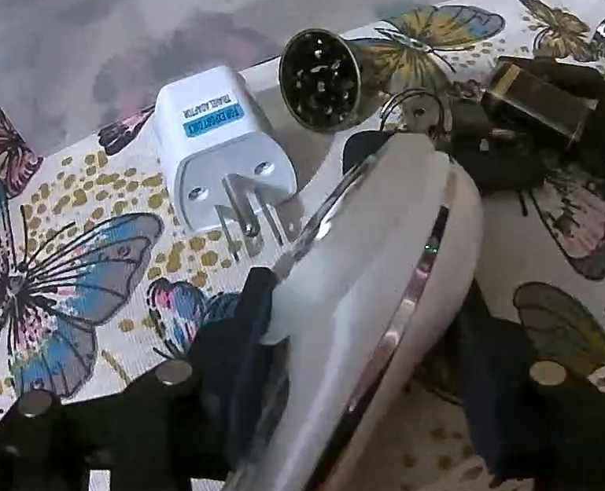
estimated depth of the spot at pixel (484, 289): 5.1 inches
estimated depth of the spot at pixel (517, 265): 5.1 inches
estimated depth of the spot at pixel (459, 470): 4.1 inches
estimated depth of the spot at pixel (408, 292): 3.7 inches
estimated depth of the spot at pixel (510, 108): 5.5 inches
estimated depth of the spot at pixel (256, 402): 3.4 inches
